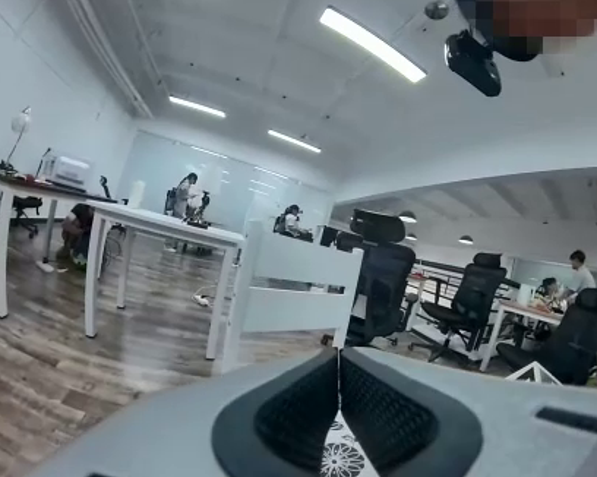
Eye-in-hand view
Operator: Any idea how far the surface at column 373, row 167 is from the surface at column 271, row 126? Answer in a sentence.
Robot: The distance separating the surface at column 373, row 167 and the surface at column 271, row 126 is roughly 2.95 metres.
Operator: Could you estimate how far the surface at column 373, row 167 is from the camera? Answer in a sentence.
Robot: The surface at column 373, row 167 is at a depth of 4.80 metres.
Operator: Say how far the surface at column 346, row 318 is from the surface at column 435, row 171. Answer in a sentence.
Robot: The 3D distance between the surface at column 346, row 318 and the surface at column 435, row 171 comes to 3.38 metres.
